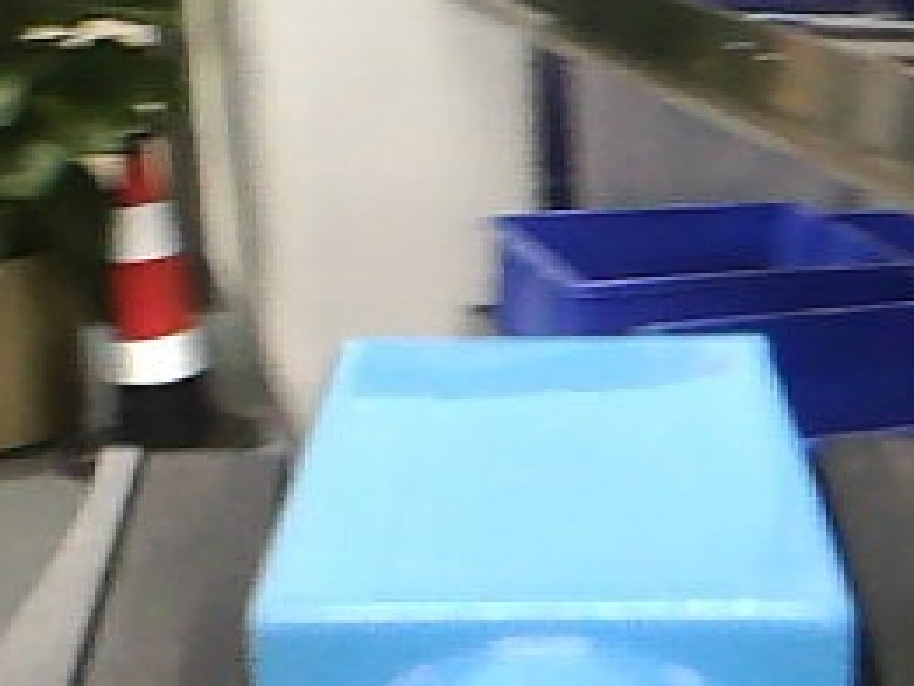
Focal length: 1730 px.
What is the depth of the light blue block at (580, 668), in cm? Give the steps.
True size ≈ 3.1 cm
Edge pixels: (250, 668), (859, 668)
Size in the image = 859 - 250 = 609 px
Distance from the camera = focal length · true size / size in the image = 1730 · 3.1 / 609 = 8.8 cm
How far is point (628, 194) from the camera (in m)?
2.548
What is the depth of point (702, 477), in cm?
10.0
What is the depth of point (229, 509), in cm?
10.2
